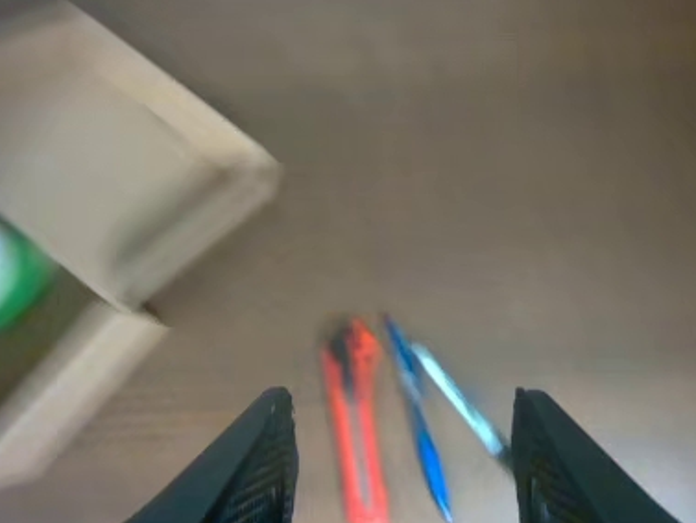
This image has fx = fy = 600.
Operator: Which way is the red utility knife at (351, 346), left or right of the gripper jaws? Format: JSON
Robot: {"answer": "left"}
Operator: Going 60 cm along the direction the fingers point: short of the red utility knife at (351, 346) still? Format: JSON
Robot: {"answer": false}
